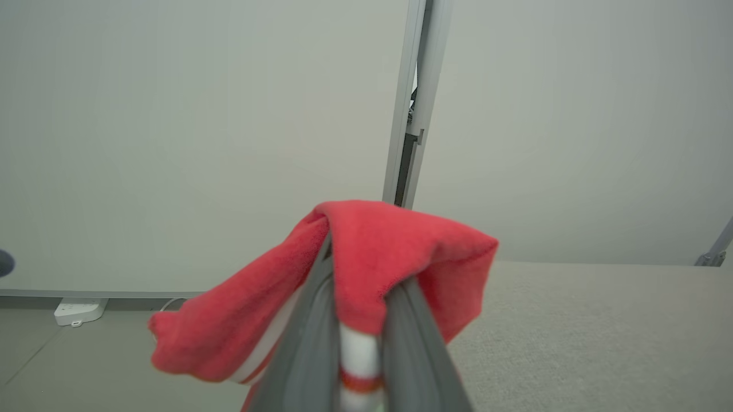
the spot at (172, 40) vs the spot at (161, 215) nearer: spot at (172, 40)
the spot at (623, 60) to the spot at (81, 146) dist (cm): 109.1
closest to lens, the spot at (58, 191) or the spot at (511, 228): spot at (58, 191)
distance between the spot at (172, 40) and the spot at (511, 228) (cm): 82.1
